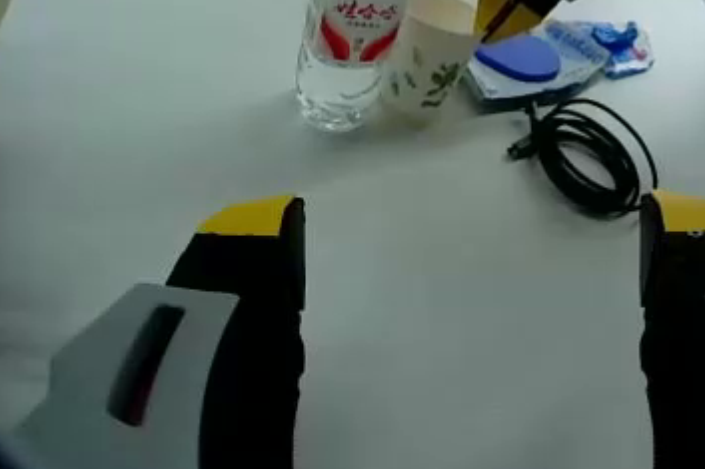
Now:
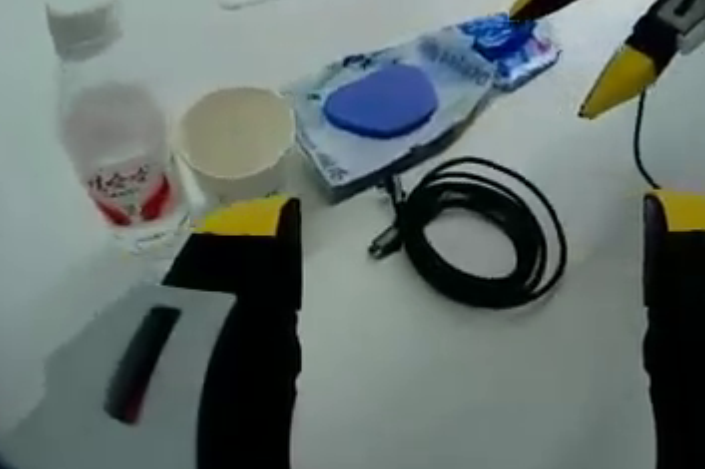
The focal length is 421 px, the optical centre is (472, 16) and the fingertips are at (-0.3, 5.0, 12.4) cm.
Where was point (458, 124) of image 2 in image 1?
[577, 84]
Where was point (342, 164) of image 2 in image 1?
[491, 87]
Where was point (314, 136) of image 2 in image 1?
[470, 63]
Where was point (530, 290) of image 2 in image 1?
[628, 205]
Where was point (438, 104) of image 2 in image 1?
[561, 69]
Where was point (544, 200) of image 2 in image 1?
[643, 143]
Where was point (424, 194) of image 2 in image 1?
[551, 122]
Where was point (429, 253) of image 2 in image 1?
[559, 157]
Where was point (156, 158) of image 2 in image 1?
[402, 5]
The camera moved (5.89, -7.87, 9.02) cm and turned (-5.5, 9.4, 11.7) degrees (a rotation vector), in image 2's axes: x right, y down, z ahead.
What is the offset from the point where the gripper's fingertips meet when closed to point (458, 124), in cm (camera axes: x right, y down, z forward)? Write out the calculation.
Match in image 1: (577, 84)
Lens distortion: small
Without the rotation = (577, 84) rotated by (5.5, -9.4, -11.7) degrees = (513, 27)
Shift in y = 27 - 124 = -97 px
Pixels from centre = 27 - 16 = 11 px
Depth = (focal length * move down - pixels from centre * move ahead) / shift = (421 * (-7.87) - 11 * 9.02) / (-97) = (-3313.27 - 99.22) / (-97) = -3412.49 / (-97) = 35.2 cm
Right of the camera ≈ -1.2 cm
Down from the camera ≈ 9.3 cm
From the fingertips = (right, down, depth) - fingertips = (-1.2, 9.3, 35.2) - (-0.3, 5.0, 12.4) = (-0.9, 4.3, 22.8) cm
Is that point where the fingertips would close? no
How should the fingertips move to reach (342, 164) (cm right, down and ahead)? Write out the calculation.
Match in image 1: (491, 87)
Lens distortion: too large to triangulate
Depth ≈ 28.3 cm
Right of the camera ≈ -9.5 cm
Down from the camera ≈ 10.8 cm
From the fingertips = (right, down, depth) - fingertips = (-9.5, 10.8, 28.3) - (-0.3, 5.0, 12.4) = (-9.2, 5.8, 15.9) cm
Is that point where the fingertips would close? no
